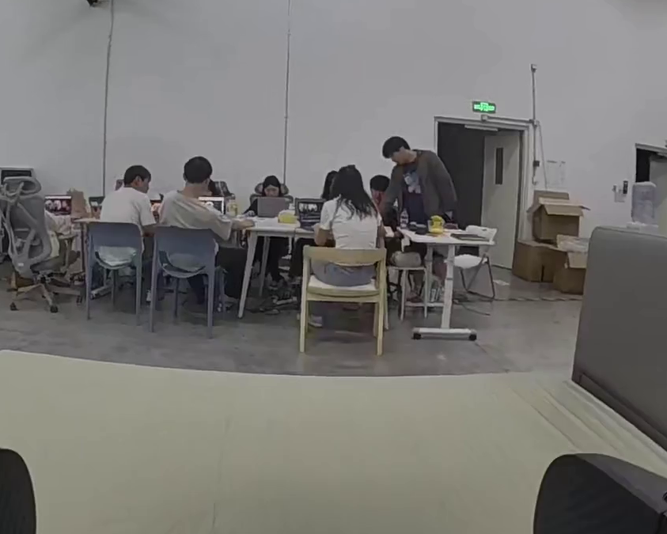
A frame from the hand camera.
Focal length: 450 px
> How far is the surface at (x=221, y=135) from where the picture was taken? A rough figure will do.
The depth is 570 cm.
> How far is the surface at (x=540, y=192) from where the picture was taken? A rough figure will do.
The depth is 616 cm.
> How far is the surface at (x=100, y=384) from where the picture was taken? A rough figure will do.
The depth is 118 cm.
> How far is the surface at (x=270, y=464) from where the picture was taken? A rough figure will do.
The depth is 91 cm.
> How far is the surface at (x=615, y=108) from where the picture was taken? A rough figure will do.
The depth is 620 cm.
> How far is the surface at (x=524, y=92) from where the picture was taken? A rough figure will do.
The depth is 600 cm.
